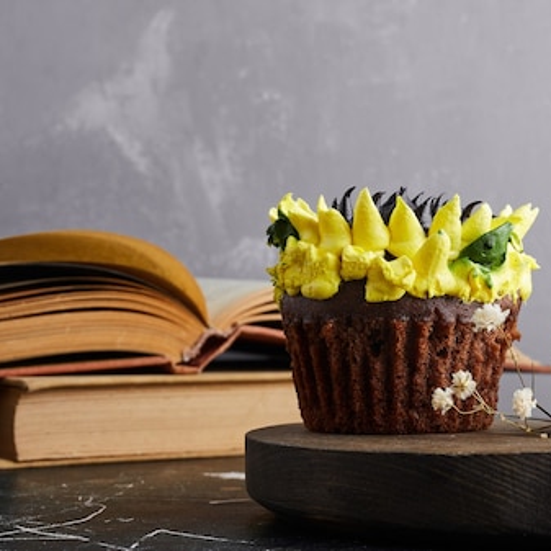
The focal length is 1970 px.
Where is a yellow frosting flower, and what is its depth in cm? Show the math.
Location: (399, 250)
Endpoints: (268, 241), (537, 264)
Size in pixels = sqrt((537 - 268)**2 + (264 - 241)**2) = 270 px
Actual size ~ 7.6 cm
Distance from the camera = focal length * actual size / size in pixels = 1970 * 7.6 / 270 = 55.5 cm
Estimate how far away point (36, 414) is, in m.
0.673
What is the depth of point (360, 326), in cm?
55.4
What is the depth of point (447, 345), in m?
0.558
